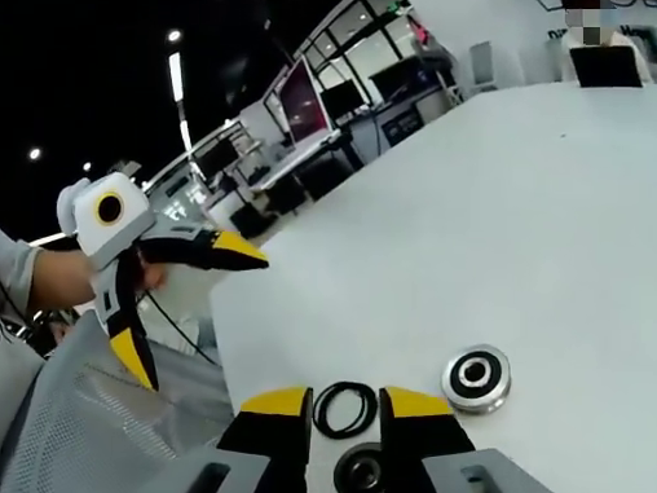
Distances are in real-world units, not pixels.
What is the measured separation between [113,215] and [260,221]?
359.0 cm

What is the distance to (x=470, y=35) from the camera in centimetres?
151.5

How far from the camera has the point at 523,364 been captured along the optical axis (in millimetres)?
127

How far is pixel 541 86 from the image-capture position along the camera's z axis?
1.958 feet

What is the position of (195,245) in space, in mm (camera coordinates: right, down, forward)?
(-109, -1, 207)

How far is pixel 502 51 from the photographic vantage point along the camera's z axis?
1.418 meters

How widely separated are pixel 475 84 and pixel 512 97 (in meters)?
1.511

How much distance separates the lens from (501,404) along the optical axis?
11.7cm

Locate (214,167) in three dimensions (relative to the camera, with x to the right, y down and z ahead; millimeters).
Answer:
(-1449, -990, 3138)

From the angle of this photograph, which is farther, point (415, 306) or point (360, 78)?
point (360, 78)

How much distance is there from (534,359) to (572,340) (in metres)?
0.029

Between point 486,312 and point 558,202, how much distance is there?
16.1 centimetres

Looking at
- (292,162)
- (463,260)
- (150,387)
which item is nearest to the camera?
(150,387)

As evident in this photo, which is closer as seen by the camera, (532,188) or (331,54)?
(532,188)

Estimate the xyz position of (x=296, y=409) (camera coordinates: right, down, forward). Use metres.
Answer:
(-0.011, 0.055, 0.080)

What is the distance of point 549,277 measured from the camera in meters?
0.161

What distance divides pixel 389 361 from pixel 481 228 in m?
0.169

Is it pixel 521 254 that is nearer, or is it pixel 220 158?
pixel 521 254

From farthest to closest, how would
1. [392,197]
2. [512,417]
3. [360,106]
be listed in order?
[360,106] → [392,197] → [512,417]

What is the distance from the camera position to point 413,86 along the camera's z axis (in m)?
2.114

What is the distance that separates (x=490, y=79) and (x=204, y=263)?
2.195 metres

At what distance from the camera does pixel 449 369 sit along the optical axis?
140 mm

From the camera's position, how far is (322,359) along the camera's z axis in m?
0.232
